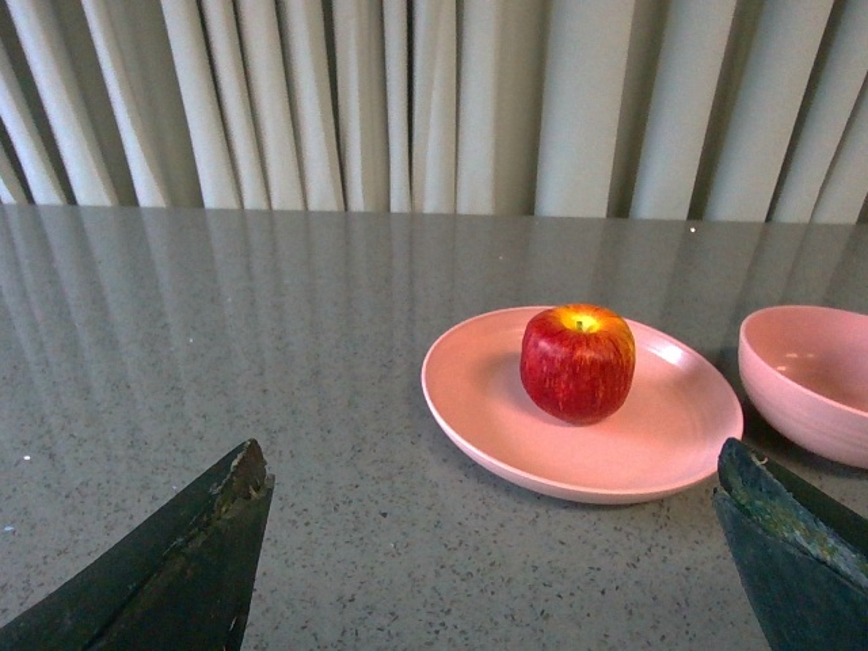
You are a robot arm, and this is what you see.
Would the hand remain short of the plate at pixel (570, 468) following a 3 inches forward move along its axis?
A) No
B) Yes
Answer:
B
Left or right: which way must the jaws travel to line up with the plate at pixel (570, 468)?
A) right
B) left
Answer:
A
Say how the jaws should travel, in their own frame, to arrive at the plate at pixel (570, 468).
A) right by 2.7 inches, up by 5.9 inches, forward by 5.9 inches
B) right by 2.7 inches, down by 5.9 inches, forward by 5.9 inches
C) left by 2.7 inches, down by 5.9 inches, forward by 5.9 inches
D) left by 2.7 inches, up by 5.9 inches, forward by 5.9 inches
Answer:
B
